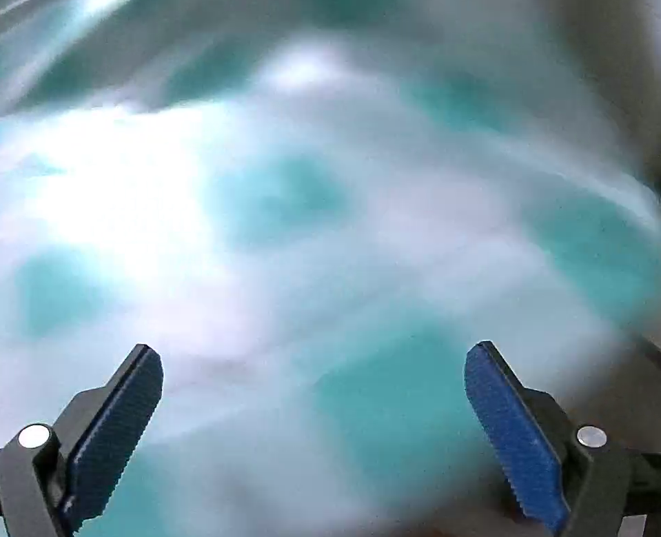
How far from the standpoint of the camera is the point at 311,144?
0.232 metres

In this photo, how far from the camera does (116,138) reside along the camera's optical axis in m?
0.262

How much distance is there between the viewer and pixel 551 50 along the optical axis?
211 mm

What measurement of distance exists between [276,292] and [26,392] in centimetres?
12.7

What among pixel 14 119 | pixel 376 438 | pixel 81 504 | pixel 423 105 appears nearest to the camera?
pixel 81 504

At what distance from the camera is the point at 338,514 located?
0.124 meters

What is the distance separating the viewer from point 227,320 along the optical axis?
171 mm

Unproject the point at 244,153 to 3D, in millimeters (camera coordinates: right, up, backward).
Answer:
(-50, 66, -236)

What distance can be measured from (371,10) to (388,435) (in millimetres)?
250

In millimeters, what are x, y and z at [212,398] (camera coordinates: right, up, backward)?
(-44, -49, -151)

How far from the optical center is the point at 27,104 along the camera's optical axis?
31.4 cm

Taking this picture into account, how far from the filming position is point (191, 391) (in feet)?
0.501

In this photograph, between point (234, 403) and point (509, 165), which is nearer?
point (234, 403)

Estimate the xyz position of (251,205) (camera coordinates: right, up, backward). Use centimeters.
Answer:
(-4.0, 3.2, -21.0)

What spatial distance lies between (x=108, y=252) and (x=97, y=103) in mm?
174

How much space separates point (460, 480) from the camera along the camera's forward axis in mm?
127

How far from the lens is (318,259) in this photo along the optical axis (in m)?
0.187

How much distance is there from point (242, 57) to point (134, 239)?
152 millimetres

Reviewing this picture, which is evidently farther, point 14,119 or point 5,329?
point 14,119

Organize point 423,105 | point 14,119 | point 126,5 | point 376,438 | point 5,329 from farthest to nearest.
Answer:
1. point 14,119
2. point 126,5
3. point 423,105
4. point 5,329
5. point 376,438

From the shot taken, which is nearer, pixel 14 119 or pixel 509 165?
pixel 509 165

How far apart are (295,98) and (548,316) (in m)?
0.191

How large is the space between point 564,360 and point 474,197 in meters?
0.090
